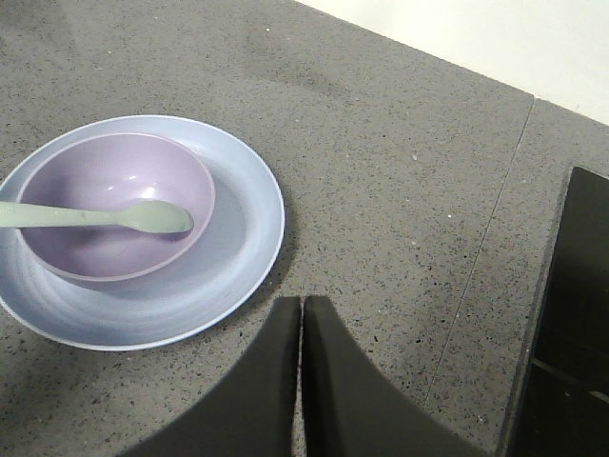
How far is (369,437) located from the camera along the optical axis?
0.203 feet

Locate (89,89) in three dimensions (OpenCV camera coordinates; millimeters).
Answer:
(-218, -125, 479)

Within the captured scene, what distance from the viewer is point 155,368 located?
0.319 m

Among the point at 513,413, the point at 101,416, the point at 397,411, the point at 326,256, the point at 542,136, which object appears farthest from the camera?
the point at 542,136

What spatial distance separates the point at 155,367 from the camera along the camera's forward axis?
0.319 meters

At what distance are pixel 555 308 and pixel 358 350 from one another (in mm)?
351

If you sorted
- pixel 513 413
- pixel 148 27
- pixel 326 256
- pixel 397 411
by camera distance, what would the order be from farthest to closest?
pixel 148 27 → pixel 326 256 → pixel 513 413 → pixel 397 411

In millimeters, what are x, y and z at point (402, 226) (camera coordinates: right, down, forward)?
(86, 11, 419)

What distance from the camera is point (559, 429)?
1.051ft

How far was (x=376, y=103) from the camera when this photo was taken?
523mm

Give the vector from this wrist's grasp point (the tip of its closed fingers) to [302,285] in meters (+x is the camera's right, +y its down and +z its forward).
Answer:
(-0.003, 0.027, 0.249)

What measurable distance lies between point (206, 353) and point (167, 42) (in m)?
0.375

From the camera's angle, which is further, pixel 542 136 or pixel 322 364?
pixel 542 136

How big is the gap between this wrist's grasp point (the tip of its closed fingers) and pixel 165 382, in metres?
0.230

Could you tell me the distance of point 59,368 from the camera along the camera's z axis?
1.023 ft

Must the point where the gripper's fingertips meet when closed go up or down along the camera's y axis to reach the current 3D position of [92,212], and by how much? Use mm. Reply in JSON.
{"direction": "up", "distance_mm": 30}

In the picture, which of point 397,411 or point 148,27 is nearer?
point 397,411

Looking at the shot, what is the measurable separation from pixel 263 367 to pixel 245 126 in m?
0.411

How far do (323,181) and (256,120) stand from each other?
0.102 m

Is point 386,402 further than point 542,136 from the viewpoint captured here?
No

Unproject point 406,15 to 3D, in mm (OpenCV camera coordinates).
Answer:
(124, -241, 578)

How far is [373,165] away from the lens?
0.462m

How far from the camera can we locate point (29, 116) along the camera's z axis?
44.8cm

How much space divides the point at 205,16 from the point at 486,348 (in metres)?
0.489

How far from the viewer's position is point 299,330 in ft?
0.321

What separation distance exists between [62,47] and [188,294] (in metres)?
0.342

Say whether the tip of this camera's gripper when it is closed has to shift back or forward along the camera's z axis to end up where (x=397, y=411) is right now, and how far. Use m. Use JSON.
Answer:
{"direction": "back", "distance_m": 0.051}
